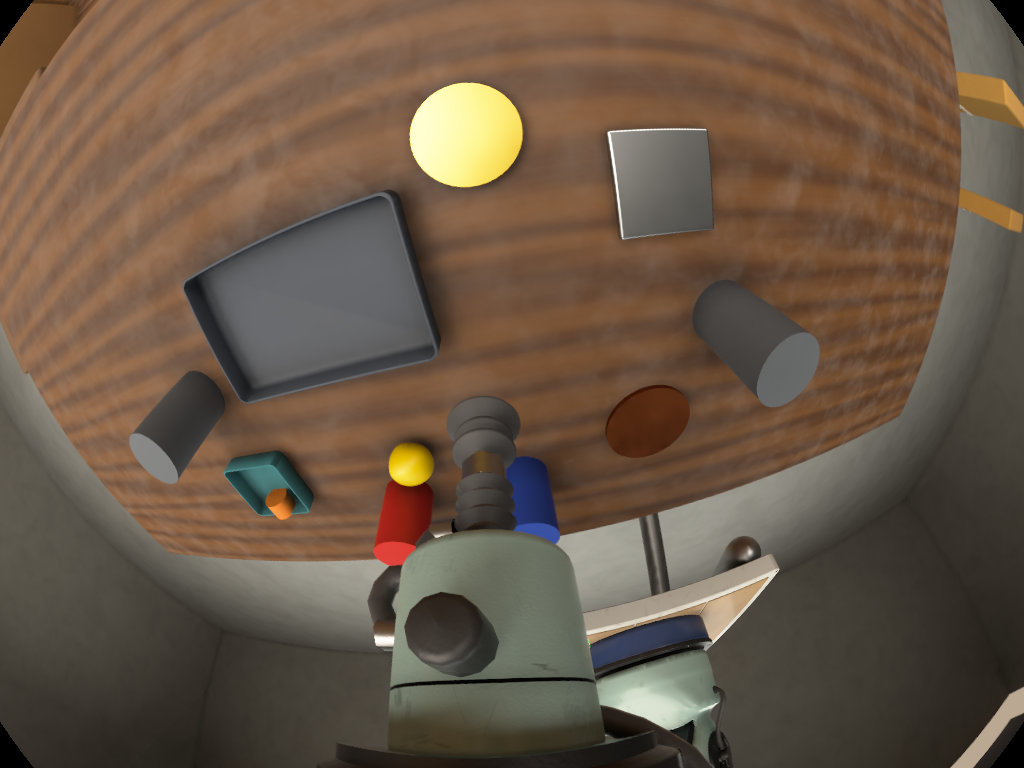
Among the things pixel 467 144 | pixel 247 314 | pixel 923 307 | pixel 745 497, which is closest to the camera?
pixel 467 144

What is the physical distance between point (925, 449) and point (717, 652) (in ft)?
10.810

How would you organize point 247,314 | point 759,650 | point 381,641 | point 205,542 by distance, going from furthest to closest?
point 759,650
point 205,542
point 247,314
point 381,641

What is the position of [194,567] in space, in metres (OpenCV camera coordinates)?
(-2.899, 1.675, 2.189)

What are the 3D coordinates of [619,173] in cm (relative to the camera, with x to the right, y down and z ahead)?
(8.1, -15.8, 23.9)

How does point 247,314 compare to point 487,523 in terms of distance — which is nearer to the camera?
point 487,523

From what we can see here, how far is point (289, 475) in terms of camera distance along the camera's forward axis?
377 mm

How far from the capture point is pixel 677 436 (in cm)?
40.0

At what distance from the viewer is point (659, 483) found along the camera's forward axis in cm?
45.6

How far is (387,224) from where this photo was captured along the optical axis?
10.01 inches

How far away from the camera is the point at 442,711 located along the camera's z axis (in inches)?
1.53

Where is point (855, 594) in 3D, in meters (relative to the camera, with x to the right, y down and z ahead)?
(3.855, 2.363, 2.362)

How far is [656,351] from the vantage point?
0.340 meters

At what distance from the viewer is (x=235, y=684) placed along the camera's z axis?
2.706m

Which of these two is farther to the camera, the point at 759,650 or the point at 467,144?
the point at 759,650

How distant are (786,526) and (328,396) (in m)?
3.355

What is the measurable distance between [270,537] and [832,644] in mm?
4717

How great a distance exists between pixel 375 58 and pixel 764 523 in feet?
10.188

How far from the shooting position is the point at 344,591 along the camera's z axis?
2.238 m

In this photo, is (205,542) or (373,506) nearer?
(373,506)

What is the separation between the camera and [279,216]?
240 millimetres

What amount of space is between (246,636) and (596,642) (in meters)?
5.814

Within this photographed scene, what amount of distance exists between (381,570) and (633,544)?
1586mm
